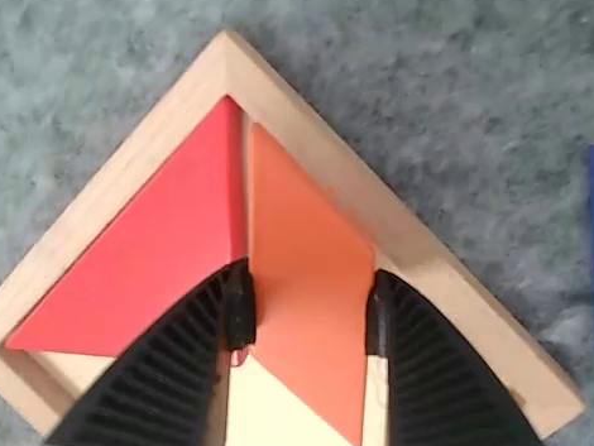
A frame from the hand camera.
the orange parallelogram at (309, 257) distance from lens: 0.122 meters
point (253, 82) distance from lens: 0.130 meters
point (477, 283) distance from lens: 0.135 meters
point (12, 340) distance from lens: 0.168 meters
